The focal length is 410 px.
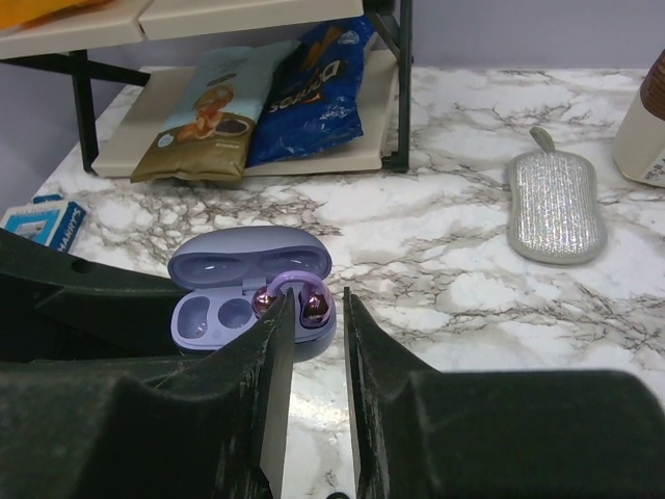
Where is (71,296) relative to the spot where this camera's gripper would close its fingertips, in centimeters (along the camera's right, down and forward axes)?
(-9.8, -0.2, 1.1)

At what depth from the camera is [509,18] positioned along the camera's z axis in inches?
21.62

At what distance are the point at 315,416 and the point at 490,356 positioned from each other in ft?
0.581

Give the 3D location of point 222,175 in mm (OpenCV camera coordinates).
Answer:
(-147, -100, 532)

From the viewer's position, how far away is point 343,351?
0.420m

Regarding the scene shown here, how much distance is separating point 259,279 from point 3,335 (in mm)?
98

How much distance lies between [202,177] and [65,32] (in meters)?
0.207

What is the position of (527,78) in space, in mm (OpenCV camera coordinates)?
(275, -248, 578)

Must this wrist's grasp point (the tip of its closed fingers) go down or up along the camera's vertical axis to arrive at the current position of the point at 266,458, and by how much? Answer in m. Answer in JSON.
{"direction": "down", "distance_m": 0.027}

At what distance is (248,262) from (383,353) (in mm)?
82

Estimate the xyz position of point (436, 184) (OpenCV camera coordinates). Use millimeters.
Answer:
(127, -84, 510)

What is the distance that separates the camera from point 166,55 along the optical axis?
2.540 ft

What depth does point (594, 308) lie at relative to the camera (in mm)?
388

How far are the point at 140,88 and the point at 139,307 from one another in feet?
2.511

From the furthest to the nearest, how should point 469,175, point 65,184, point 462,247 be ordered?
point 65,184, point 469,175, point 462,247

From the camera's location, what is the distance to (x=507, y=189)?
48.3cm

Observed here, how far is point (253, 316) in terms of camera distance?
0.158 m

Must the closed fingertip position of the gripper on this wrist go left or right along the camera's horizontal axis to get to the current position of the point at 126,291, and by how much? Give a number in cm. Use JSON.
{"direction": "left", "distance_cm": 7.9}

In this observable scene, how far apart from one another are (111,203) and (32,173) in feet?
0.659

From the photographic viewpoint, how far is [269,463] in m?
0.096

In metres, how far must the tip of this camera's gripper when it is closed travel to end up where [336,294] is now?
0.309

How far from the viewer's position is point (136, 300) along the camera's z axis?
0.167 metres

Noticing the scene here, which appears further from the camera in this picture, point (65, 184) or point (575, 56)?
point (65, 184)

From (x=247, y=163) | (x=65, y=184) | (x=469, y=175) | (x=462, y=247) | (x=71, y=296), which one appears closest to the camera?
(x=71, y=296)

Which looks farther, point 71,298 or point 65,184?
point 65,184

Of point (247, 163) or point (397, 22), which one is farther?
point (247, 163)

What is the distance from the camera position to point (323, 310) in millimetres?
159
